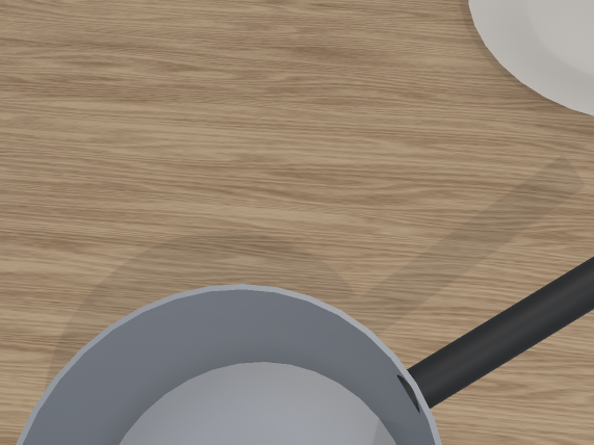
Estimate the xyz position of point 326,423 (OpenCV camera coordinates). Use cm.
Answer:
(1.8, 12.2, 45.7)

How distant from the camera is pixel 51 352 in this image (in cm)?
49.4

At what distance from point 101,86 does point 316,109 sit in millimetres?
170

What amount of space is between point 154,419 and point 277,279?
0.390ft

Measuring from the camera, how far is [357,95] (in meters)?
0.58

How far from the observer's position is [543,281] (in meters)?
0.49

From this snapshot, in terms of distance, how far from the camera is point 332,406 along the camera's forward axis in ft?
1.52

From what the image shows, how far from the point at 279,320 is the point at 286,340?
0.097ft

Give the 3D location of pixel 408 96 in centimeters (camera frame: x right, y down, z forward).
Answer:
(8.5, -9.7, 57.3)

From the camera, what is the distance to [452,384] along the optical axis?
0.35 meters

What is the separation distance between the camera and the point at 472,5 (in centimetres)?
58.5

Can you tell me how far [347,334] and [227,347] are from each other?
9.7cm

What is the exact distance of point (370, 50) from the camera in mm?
596

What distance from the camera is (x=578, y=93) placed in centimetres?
54.8

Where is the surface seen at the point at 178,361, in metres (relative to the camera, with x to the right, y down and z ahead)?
(-0.069, 0.082, 0.446)

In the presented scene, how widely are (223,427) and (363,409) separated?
86mm

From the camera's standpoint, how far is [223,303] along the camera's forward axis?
39.5 centimetres
